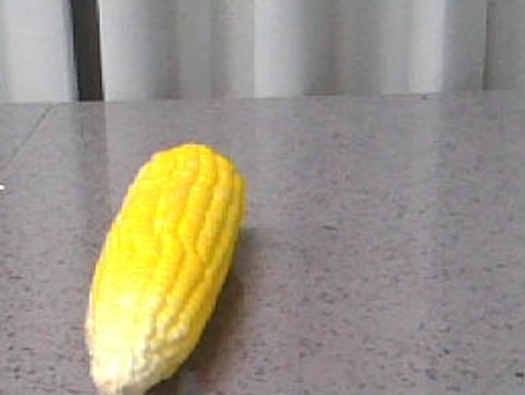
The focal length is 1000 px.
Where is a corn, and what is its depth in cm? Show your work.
Pixel: (167, 265)
Edge pixels: (100, 250), (221, 299)
Apparent span = √((221 − 100)² + (299 − 250)²) = 131 px
Actual span ≈ 4.8 cm
Depth = focal length × actual span / apparent span = 1000 × 4.8 / 131 = 36.6 cm
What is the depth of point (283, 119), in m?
0.686
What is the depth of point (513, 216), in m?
0.488
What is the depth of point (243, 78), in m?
0.749
